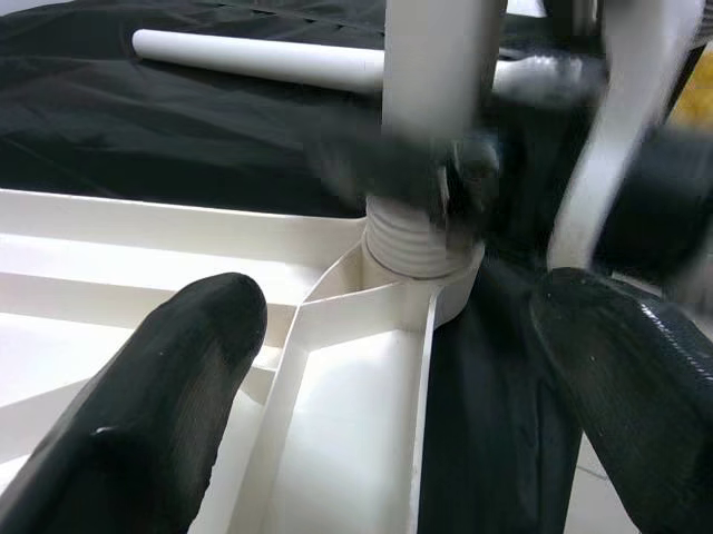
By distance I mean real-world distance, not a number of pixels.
distance from pixel 313,63 to pixel 486,315? Reply in plain English.
Answer:
~0.253 meters
Which of the two, pixel 313,63 or pixel 692,161, is further from the camera? Reply in plain English.
Answer:
That would be pixel 313,63.
Checking: how far is pixel 60,87 from pixel 448,62? Reply in plain English.
Answer:
I'd say 0.361 meters.
Depth reading at pixel 322,412? Reply in plain English.
Answer:
Maybe 0.176 meters.
